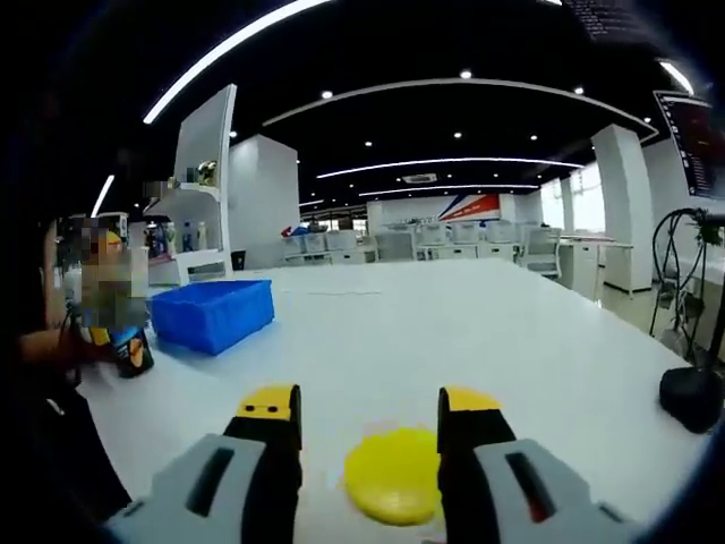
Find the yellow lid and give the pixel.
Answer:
(395,490)

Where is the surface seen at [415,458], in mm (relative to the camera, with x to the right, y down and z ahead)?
(25, 114, 113)

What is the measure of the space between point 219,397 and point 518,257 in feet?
8.718

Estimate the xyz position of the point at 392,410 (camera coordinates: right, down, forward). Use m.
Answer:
(0.014, 0.110, 0.167)

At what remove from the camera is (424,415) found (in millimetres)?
157

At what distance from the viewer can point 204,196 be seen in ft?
3.617

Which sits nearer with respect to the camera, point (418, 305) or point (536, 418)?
point (536, 418)

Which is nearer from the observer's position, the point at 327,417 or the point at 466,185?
the point at 327,417

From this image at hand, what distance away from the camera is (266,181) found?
9.575ft

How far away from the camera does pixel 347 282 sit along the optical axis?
0.727 metres

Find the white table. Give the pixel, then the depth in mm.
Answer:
[475,340], 270 mm

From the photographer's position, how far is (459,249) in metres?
2.343

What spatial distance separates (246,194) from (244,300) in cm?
302.7

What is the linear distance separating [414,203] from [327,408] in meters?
5.413

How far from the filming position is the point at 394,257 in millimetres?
2520

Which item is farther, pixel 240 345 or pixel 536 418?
pixel 240 345

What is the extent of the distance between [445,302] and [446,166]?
17.318 feet

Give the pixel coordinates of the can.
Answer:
(135, 354)

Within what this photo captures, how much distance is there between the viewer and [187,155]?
4.032ft

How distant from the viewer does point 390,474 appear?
0.102 metres
